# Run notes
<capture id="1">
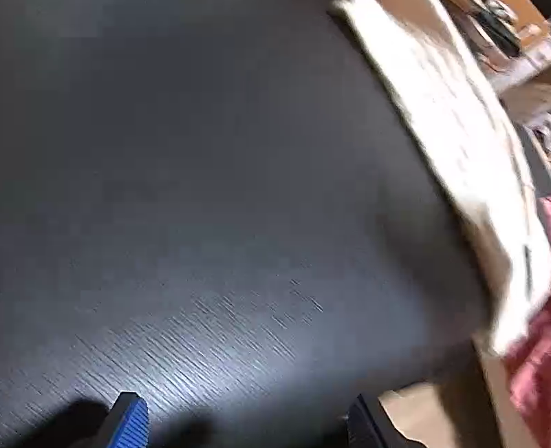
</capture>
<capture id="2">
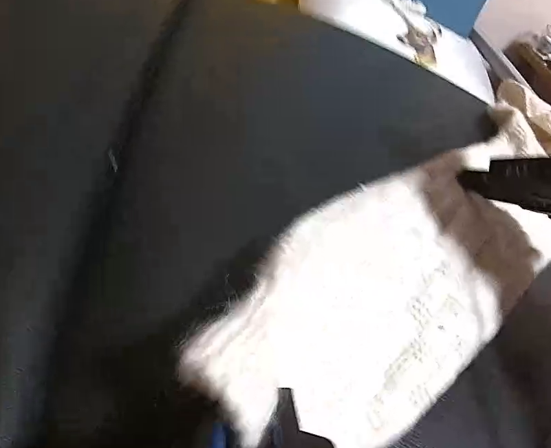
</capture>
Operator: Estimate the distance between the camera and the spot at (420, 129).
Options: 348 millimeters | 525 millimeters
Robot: 348 millimeters
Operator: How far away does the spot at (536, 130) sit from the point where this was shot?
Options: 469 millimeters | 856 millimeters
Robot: 469 millimeters
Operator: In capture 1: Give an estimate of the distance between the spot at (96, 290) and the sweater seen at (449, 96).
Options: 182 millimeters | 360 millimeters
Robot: 360 millimeters
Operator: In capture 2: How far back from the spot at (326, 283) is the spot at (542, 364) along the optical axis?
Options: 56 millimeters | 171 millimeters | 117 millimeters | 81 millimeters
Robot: 56 millimeters
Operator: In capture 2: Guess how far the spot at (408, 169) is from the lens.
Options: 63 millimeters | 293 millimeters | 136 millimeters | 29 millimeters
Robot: 293 millimeters
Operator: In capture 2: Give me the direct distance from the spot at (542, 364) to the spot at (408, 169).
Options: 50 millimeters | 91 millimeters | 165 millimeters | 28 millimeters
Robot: 165 millimeters
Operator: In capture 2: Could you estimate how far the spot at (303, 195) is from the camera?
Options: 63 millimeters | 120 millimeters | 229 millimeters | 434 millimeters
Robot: 229 millimeters
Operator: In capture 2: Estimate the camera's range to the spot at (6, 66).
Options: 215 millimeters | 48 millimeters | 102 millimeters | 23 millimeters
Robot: 215 millimeters
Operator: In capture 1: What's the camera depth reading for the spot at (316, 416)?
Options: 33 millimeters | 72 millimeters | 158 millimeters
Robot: 158 millimeters
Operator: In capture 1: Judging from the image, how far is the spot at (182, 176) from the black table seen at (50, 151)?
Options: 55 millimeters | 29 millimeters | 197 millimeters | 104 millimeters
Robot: 55 millimeters
